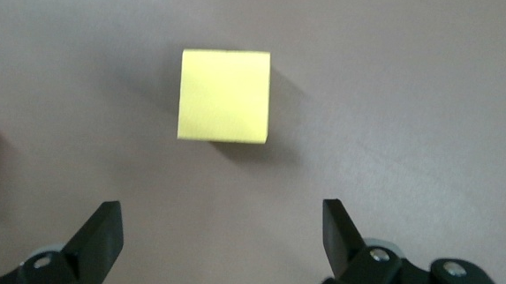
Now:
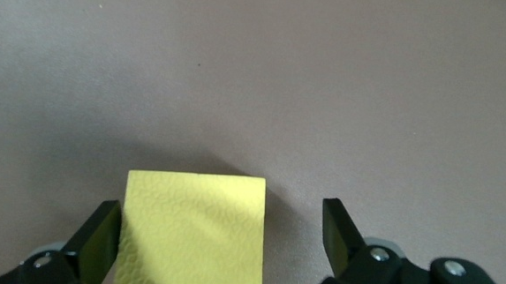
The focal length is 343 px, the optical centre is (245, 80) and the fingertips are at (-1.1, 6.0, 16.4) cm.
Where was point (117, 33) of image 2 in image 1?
out of view
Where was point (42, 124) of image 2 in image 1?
[119, 31]
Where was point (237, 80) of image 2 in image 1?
out of view
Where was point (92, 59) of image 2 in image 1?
out of view
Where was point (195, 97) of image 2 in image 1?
[224, 7]
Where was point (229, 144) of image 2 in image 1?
[250, 40]
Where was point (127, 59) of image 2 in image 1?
out of view
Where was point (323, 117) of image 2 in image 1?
[322, 21]
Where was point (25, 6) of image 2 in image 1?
out of view
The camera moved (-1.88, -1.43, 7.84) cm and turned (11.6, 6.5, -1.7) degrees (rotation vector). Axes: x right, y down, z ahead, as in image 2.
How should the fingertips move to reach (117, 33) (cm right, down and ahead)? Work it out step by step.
Match in image 1: out of view, so can't triangulate
Estimated depth ≈ 23.0 cm
Right of the camera = (x − centre x) × depth / focal length = (117 − 245) × 23.0 / 343 = -8.6 cm
Down from the camera = (y − centre y) × depth / focal length = (33 − 80) × 23.0 / 343 = -3.2 cm
Offset = (right, down, depth) − fingertips = (-8.6, -3.2, 23.0) − (-1.1, 6.0, 16.4) = (-7.5, -9.2, 6.6) cm
Is that point where the fingertips would close? no
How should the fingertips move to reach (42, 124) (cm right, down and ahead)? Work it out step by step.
Match in image 1: (119, 31)
Lens distortion: small
With the camera's turn undone = (119, 31) rotated by (-11.6, -6.5, 1.7) degrees = (75, 96)
Shift in x = 75 − 42 = 33 px
Pixels from centre = 75 − 245 = -170 px
Depth = (focal length × move right − pixels from centre × move ahead) / shift = (343 × (-1.88) − (-170) × 7.84) / 33 = (-644.84 − (-1332.8)) / 33 = 687.96 / 33 = 20.8 cm
Right of the camera = (x − centre x) × depth / focal length = (42 − 245) × 20.8 / 343 = -12.3 cm
Down from the camera = (y − centre y) × depth / focal length = (124 − 80) × 20.8 / 343 = 2.7 cm
Offset = (right, down, depth) − fingertips = (-12.3, 2.7, 20.8) − (-1.1, 6.0, 16.4) = (-11.2, -3.3, 4.4) cm
Is that point where the fingertips would close? no
